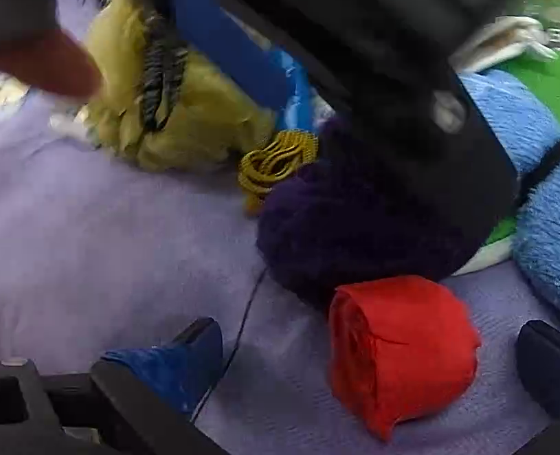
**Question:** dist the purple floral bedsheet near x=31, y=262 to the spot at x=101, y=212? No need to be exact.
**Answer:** 4cm

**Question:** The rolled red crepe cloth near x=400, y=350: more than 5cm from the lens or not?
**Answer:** yes

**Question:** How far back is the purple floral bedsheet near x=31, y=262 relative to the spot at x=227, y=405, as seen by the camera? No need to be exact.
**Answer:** 7cm

